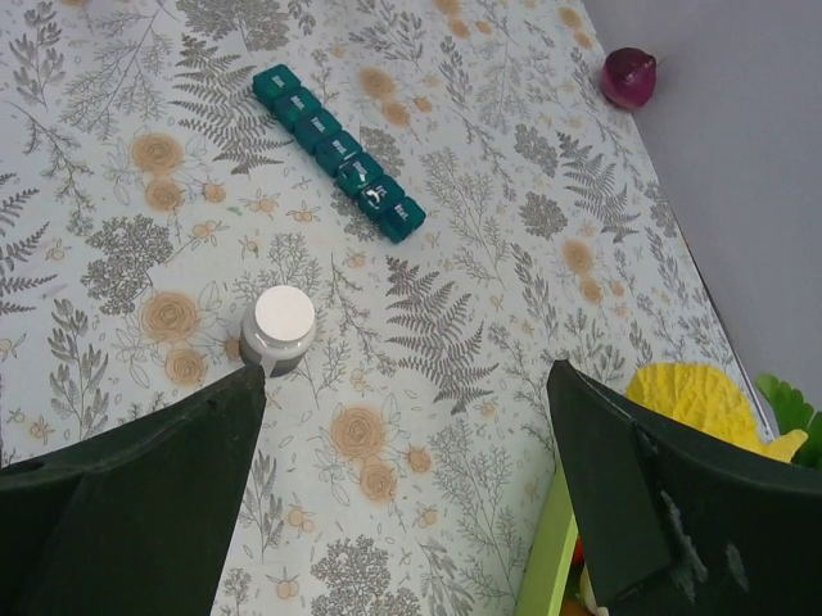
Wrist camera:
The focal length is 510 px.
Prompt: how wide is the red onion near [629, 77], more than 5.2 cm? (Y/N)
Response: Y

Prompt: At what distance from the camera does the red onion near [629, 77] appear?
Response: 64 cm

